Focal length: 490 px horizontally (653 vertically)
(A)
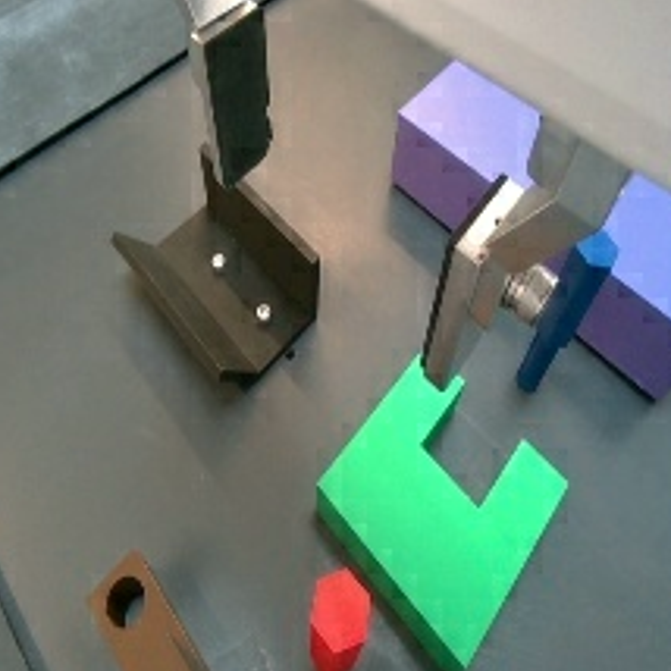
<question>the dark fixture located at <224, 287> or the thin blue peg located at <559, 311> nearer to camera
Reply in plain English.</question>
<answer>I'd say the thin blue peg.</answer>
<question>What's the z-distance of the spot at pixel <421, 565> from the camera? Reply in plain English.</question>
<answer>Roughly 25.3 centimetres.</answer>
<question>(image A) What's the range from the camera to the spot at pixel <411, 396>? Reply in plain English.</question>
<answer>Looks like 29.6 centimetres.</answer>
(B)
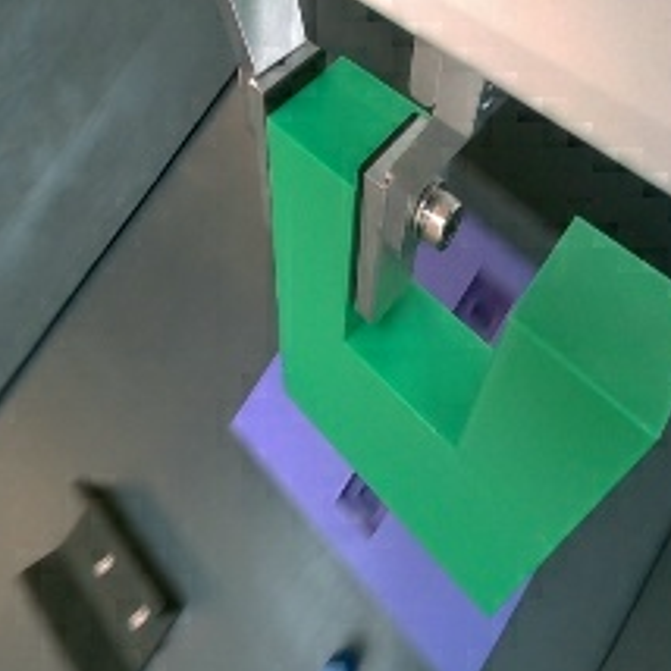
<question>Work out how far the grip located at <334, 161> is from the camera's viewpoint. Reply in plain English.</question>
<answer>11.7 centimetres or so.</answer>
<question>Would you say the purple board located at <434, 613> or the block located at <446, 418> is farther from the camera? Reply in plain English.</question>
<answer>the purple board</answer>
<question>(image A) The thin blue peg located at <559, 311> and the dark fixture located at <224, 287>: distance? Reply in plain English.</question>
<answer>22.0 centimetres</answer>
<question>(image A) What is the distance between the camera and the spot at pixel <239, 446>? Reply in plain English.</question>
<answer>About 30.8 centimetres.</answer>
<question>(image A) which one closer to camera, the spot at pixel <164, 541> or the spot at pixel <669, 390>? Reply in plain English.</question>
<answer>The spot at pixel <164, 541> is closest.</answer>
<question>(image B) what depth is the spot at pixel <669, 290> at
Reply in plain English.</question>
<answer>10.2 centimetres or so.</answer>
